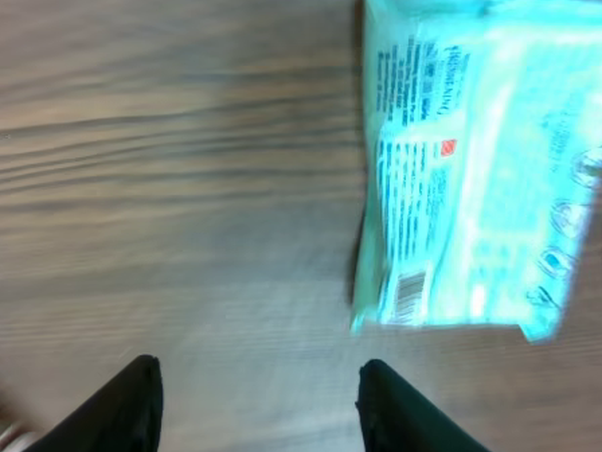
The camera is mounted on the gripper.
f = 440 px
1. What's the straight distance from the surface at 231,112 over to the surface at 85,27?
5.7 cm
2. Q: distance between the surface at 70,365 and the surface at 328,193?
14.9 cm
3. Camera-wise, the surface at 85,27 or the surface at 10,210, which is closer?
the surface at 85,27
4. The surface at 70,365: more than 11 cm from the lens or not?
yes
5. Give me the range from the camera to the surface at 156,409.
8.9 cm
